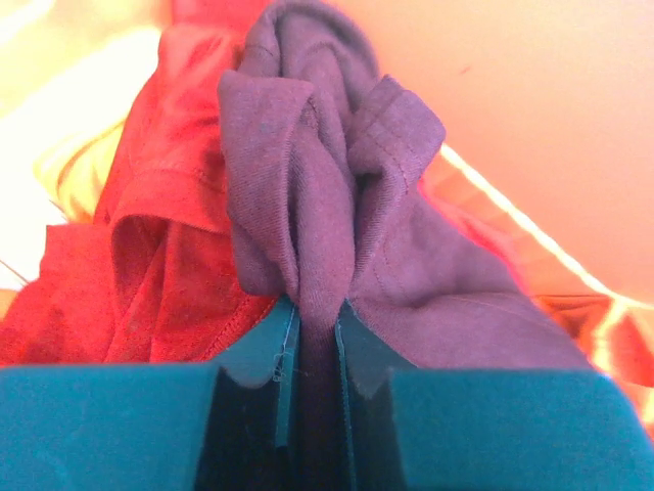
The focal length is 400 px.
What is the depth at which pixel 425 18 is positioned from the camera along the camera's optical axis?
6.37 inches

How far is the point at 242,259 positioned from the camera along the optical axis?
0.123 metres

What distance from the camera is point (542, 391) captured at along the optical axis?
3.2 cm

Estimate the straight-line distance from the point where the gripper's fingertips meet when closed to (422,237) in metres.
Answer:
0.068

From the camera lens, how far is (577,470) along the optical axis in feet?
0.094

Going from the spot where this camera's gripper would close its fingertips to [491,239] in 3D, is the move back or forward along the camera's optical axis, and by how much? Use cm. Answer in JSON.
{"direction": "forward", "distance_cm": 5.5}

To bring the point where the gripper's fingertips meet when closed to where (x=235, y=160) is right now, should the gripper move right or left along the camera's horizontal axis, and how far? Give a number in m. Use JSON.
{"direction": "left", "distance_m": 0.023}

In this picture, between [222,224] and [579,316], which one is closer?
[222,224]

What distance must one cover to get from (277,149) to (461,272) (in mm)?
122

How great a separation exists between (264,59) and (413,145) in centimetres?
6.2

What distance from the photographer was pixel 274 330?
0.326 ft

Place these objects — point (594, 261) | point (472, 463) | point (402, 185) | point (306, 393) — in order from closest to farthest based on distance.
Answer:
point (472, 463) < point (306, 393) < point (402, 185) < point (594, 261)

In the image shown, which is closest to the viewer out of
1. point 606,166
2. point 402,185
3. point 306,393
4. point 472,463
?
point 472,463

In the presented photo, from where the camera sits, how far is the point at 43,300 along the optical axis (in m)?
0.164

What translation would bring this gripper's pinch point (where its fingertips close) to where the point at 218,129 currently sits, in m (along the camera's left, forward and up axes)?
(0.039, 0.010, 0.066)

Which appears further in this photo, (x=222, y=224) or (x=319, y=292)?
(x=222, y=224)

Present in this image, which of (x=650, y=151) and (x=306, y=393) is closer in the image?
(x=306, y=393)

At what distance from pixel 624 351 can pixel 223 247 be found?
18.8cm

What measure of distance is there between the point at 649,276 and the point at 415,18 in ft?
0.508

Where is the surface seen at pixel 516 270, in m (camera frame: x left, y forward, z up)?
(-0.103, 0.208, -0.011)

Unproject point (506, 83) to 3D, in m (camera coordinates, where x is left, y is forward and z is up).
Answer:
(-0.076, 0.161, 0.067)

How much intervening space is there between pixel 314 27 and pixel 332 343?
0.408 ft

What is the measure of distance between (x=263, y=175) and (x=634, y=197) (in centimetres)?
15.2

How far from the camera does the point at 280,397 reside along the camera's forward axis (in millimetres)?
72

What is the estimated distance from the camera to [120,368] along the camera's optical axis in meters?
0.034

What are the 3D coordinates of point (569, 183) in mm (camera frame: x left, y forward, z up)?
(-110, 174, 29)

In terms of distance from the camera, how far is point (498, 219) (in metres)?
0.196
